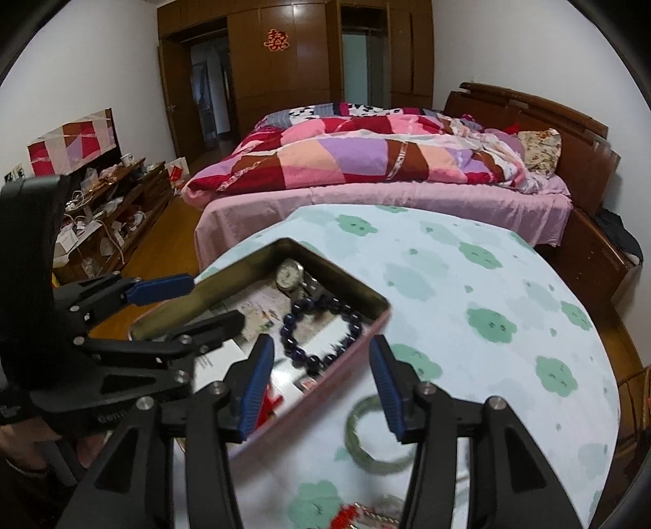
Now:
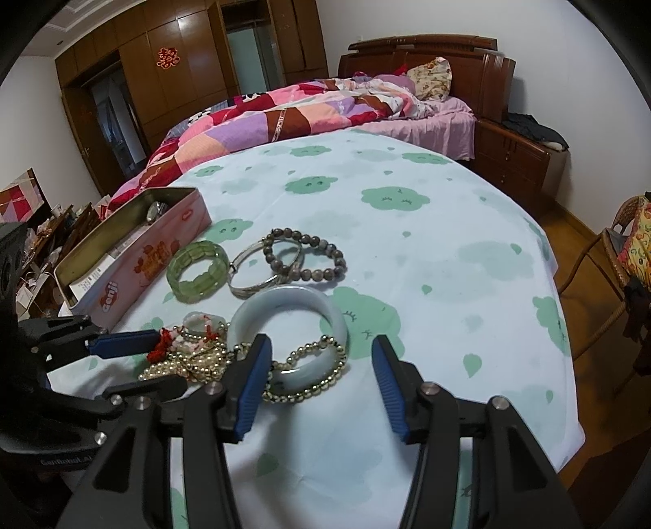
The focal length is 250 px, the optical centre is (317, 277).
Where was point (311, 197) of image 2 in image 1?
[496, 350]
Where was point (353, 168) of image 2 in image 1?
[527, 313]
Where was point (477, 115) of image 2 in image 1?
[574, 203]
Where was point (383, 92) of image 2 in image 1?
[498, 153]
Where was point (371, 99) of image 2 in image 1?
[487, 158]
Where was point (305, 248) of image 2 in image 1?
hidden
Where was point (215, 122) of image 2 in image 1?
[326, 129]
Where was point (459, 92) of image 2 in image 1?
[563, 172]
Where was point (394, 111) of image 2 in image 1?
[506, 178]
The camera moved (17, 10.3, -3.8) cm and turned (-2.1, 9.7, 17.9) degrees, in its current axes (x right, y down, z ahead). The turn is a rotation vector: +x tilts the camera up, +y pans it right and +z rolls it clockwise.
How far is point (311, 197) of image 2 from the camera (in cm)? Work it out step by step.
Match in image 1: (496, 350)
Lens distortion: too large to triangulate
Estimated depth ~ 27.3 cm
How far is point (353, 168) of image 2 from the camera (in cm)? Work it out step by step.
Match in image 1: (527, 313)
Lens distortion: too large to triangulate
Estimated depth ~ 30.3 cm
